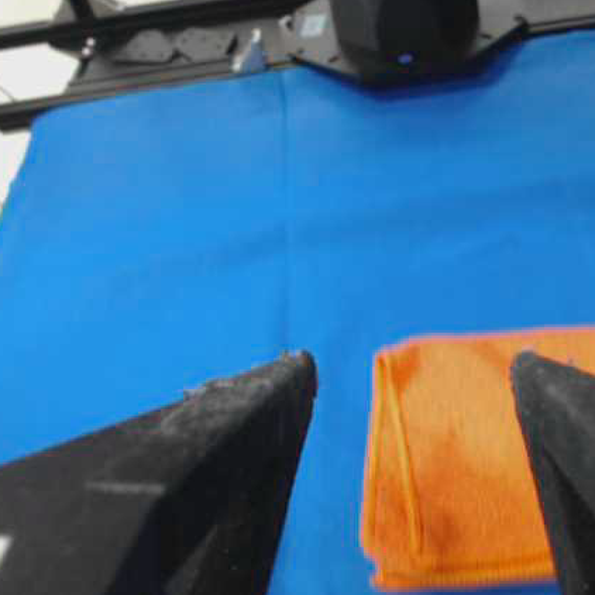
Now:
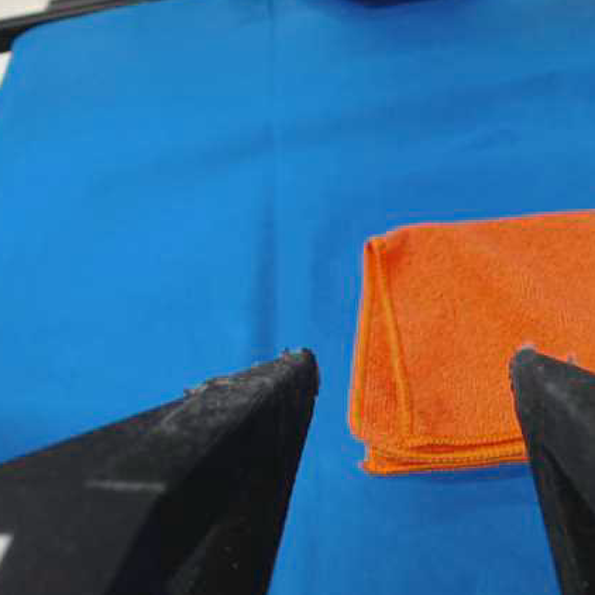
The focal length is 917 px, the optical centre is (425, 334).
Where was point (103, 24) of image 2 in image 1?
[122, 109]
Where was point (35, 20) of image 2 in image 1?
[54, 103]
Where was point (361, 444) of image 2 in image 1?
[372, 563]
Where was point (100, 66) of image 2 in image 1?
[119, 153]
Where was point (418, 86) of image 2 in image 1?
[426, 186]
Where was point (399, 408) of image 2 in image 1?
[409, 524]
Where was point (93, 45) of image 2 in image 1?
[112, 131]
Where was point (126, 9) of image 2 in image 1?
[144, 93]
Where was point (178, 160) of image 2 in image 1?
[195, 254]
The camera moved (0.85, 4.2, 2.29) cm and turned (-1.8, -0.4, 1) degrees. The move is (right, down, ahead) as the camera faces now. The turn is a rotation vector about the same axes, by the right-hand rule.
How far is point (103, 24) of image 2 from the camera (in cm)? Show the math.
Same point in image 1: (122, 109)
Lens distortion: small
With the camera's turn undone = (122, 109) rotated by (1.8, 0.4, -1) degrees = (122, 84)
Parallax in y = 84 - 24 = 60 px
Pixels from centre = 84 - 334 = -250 px
Depth = (focal length · move down - pixels from centre · move ahead) / parallax = (917 · 4.2 - (-250) · 2.29) / 60 = (3851.4 - (-572.5)) / 60 = 4423.9 / 60 = 73.7 cm
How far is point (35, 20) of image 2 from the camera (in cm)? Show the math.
Same point in image 1: (54, 103)
Lens distortion: small
With the camera's turn undone = (54, 103) rotated by (1.8, 0.4, -1) degrees = (54, 79)
Parallax in y = 79 - 20 = 59 px
Pixels from centre = 79 - 334 = -255 px
Depth = (focal length · move down - pixels from centre · move ahead) / parallax = (917 · 4.2 - (-255) · 2.29) / 59 = (3851.4 - (-583.95)) / 59 = 4435.35 / 59 = 75.2 cm
